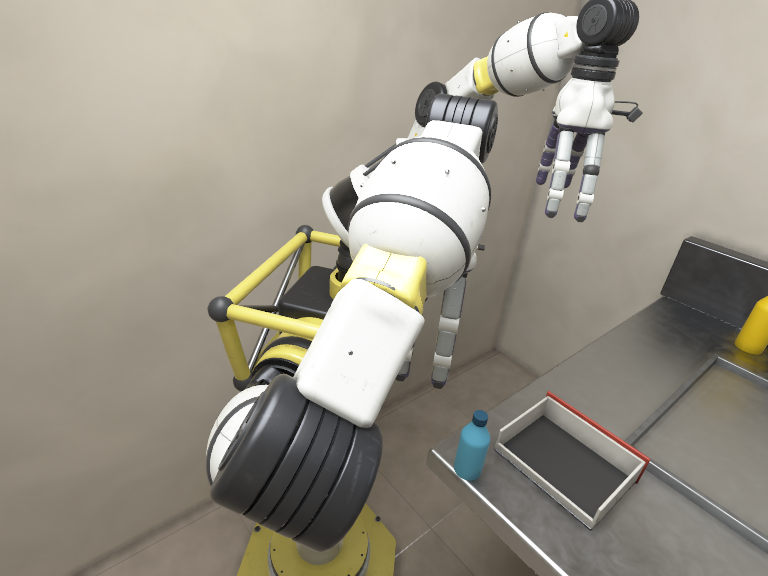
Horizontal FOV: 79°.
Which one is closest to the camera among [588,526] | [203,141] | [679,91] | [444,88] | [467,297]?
[588,526]

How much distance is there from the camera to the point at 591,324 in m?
2.454

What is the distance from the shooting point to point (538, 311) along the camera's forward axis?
8.843ft

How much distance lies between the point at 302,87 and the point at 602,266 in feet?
5.575

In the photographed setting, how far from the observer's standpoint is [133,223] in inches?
50.03

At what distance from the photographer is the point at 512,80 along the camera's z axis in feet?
3.347

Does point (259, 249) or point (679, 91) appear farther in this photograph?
point (679, 91)

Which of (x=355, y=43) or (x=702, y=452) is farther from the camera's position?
(x=355, y=43)

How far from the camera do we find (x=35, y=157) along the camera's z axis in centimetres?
107.1

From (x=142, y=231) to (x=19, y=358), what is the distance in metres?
0.461

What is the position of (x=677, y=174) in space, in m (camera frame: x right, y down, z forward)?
(1.240, -0.479, 1.955)

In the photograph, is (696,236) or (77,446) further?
(696,236)

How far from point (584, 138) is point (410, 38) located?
0.832 m

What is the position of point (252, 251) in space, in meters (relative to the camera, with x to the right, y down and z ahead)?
(-0.440, -0.122, 1.550)

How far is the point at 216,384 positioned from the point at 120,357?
37.0cm

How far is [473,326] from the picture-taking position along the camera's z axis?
273.7 cm

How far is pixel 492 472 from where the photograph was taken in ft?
3.809

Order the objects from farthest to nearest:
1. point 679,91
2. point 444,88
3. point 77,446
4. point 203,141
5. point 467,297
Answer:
1. point 467,297
2. point 679,91
3. point 77,446
4. point 203,141
5. point 444,88

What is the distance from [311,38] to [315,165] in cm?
37.8

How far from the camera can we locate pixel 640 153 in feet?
6.708

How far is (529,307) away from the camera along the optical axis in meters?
2.738

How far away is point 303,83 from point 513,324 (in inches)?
78.24

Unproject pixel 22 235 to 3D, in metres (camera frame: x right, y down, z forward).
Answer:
(-0.875, -0.127, 1.121)
